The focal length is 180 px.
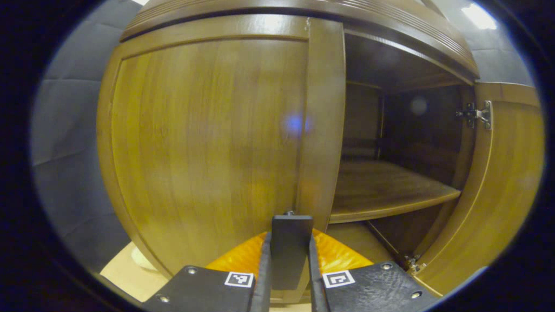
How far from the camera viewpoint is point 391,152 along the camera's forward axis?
0.450 meters

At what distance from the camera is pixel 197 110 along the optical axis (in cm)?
13.2

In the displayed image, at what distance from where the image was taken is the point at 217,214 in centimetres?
15.8

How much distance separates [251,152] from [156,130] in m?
0.097

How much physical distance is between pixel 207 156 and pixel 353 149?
19.35 inches

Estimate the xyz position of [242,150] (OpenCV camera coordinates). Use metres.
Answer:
(-0.030, -0.005, 0.144)

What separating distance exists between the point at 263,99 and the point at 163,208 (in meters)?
0.169

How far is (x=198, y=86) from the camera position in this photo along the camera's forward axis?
12.7 centimetres

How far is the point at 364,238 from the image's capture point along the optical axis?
1.477ft

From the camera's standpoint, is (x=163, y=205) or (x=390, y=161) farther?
(x=390, y=161)

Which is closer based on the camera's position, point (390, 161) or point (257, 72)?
point (257, 72)

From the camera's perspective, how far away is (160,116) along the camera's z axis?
131mm

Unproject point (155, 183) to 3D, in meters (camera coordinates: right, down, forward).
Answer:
(-0.128, 0.036, 0.147)

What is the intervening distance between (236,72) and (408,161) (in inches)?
18.37

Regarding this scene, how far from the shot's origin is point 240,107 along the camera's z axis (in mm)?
135

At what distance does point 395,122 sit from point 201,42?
535mm

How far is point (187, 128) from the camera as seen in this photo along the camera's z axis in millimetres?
136

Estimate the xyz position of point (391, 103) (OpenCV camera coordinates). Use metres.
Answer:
(0.364, -0.183, 0.441)

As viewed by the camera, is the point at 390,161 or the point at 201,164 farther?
the point at 390,161

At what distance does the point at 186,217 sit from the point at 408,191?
1.068ft

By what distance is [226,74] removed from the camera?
4.97 inches
